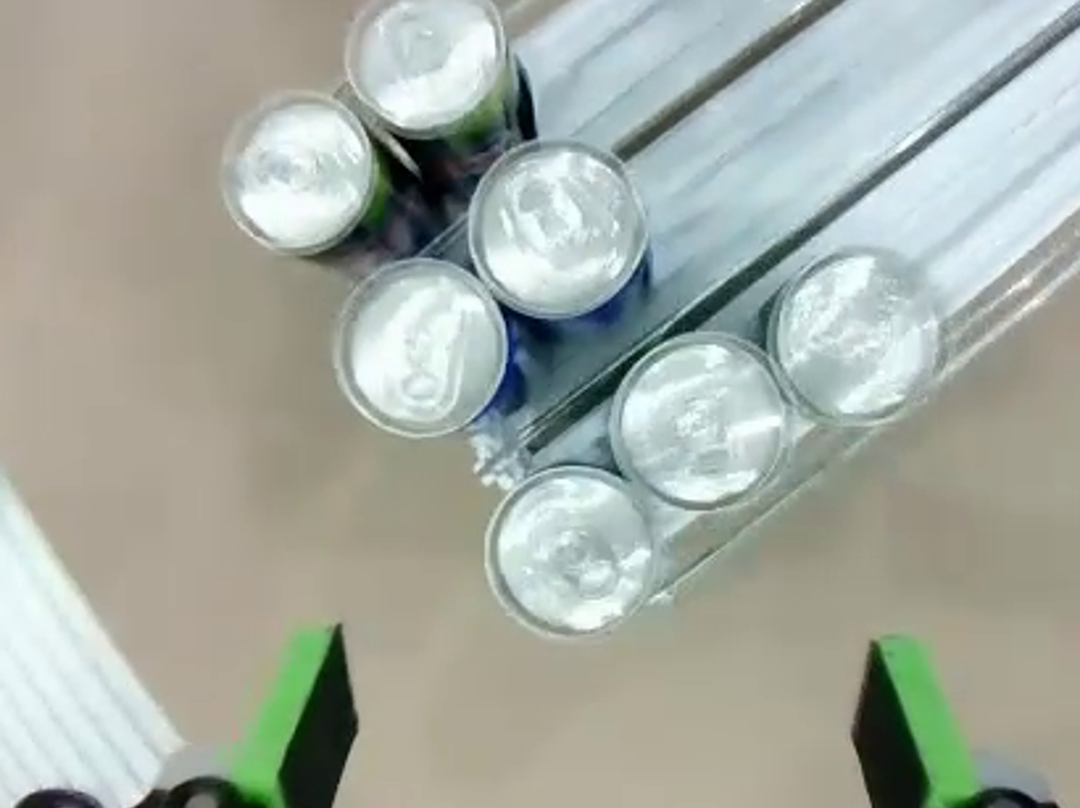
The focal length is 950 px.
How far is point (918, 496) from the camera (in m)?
0.404
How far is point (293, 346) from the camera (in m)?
0.423
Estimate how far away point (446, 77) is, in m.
0.288
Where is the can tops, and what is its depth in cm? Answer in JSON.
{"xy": [565, 227], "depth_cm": 27.0}
